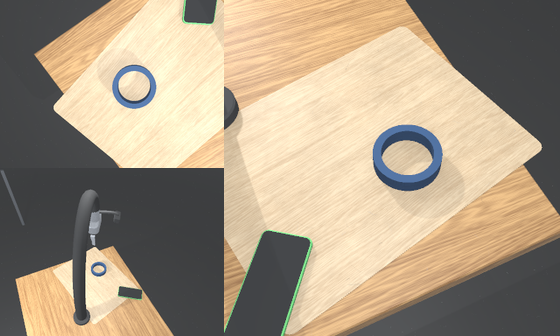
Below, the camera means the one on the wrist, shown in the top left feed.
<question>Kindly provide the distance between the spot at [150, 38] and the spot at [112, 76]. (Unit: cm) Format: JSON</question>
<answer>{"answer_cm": 12.4}</answer>
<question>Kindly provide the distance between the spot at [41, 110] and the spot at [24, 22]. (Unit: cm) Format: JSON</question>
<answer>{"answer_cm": 52.0}</answer>
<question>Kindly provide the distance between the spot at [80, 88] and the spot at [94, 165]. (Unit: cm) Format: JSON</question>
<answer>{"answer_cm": 97.7}</answer>
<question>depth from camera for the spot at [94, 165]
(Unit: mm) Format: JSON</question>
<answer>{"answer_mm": 1265}</answer>
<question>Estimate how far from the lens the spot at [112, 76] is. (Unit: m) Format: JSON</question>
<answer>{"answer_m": 0.443}</answer>
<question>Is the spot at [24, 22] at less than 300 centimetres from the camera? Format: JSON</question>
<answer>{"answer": true}</answer>
